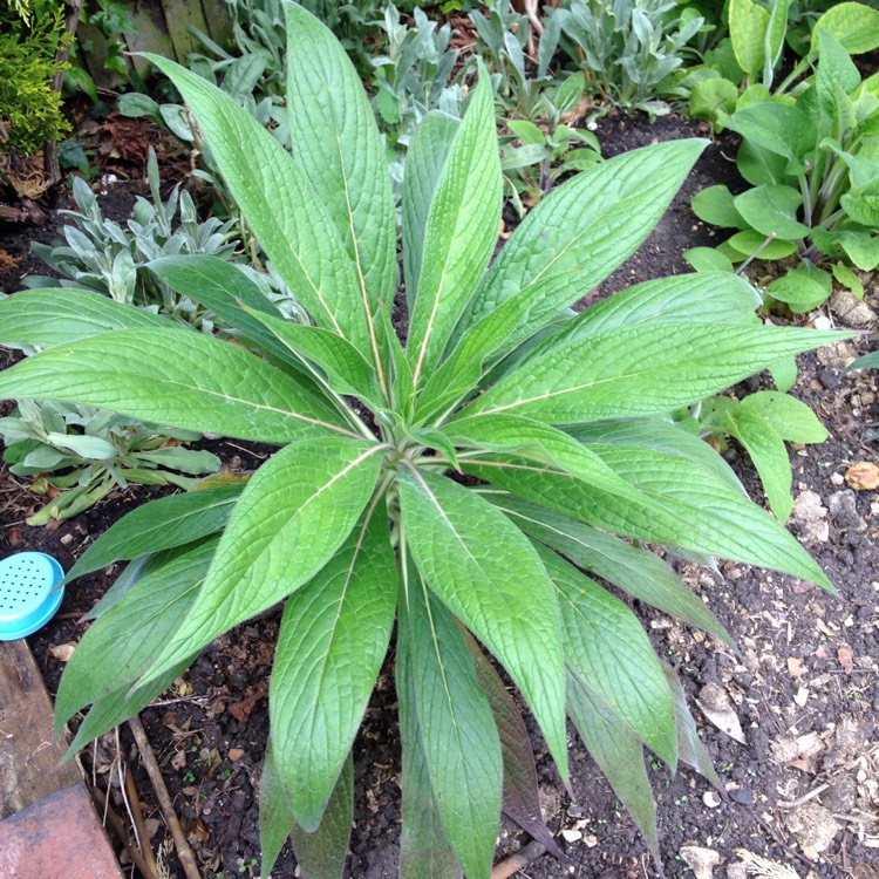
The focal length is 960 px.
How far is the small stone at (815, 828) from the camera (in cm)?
87.3
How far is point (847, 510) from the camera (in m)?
1.065
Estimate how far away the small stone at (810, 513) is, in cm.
106.1
